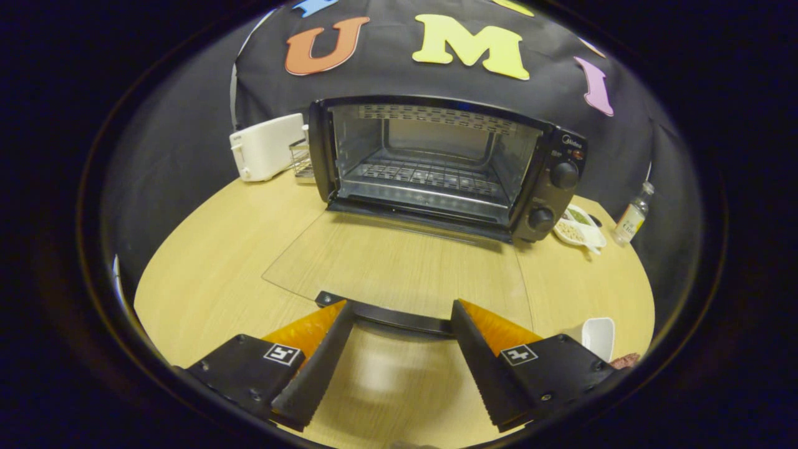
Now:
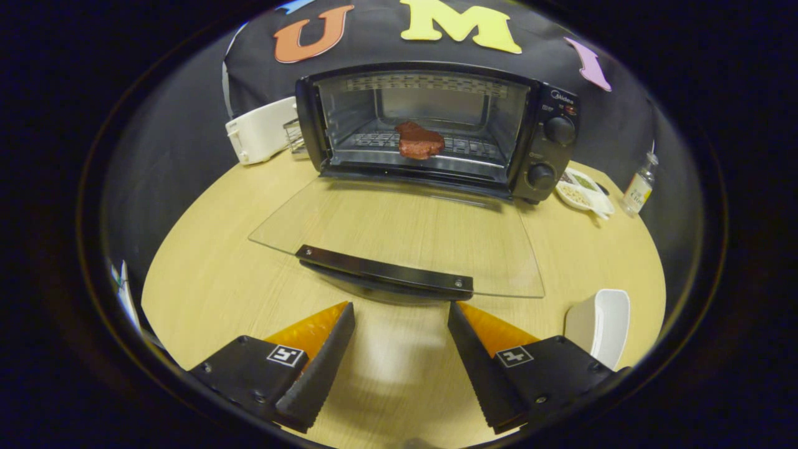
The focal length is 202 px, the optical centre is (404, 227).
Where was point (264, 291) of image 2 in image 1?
[272, 322]
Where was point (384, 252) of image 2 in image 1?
[392, 292]
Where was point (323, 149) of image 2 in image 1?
[331, 179]
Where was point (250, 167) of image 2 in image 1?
[252, 185]
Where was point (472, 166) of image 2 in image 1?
[474, 205]
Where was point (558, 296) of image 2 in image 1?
[550, 326]
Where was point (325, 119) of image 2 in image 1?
[336, 148]
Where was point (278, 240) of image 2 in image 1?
[285, 275]
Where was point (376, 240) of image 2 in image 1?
[383, 279]
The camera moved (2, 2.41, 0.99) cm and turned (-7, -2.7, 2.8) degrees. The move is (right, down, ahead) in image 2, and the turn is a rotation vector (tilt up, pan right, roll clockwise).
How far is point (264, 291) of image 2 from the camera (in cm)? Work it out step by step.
Match in image 1: (272, 322)
Lens distortion: too large to triangulate
Depth ~ 15.7 cm
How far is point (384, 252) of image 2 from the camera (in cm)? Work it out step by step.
Match in image 1: (392, 292)
Lens distortion: too large to triangulate
Depth ~ 19.8 cm
